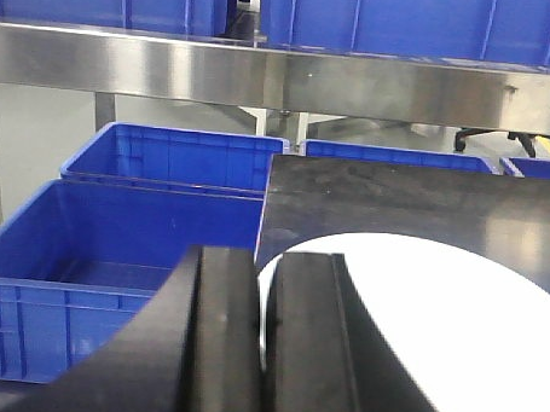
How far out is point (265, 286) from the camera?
0.343 meters

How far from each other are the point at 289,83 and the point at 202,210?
573mm

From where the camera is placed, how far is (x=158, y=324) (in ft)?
0.290

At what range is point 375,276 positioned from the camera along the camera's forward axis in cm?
41.2

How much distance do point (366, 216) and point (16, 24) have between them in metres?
0.386

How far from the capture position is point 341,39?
0.626 metres

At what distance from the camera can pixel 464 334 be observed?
0.379 meters

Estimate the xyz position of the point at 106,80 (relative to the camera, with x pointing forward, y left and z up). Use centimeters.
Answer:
(58.6, 16.8, 12.6)

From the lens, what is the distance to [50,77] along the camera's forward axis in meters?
0.587

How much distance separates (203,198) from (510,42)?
63.6cm

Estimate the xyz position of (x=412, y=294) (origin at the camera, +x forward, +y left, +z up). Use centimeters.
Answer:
(40.3, -9.0, -5.7)

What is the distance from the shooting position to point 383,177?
0.581 m

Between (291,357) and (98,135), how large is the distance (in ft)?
4.058

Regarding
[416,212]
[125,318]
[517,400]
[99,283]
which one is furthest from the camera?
[99,283]

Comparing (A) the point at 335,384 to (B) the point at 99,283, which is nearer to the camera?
(A) the point at 335,384

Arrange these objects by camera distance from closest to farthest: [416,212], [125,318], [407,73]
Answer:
[416,212], [407,73], [125,318]

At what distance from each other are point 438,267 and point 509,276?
0.141 ft

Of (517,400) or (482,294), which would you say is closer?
(517,400)

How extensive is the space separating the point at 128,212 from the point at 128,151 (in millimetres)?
232

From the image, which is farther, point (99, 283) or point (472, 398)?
point (99, 283)

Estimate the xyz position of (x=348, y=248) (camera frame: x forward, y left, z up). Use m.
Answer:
(0.422, -0.051, -0.029)

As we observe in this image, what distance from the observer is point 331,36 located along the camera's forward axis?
62.5cm

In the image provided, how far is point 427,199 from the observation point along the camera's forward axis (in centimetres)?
54.8
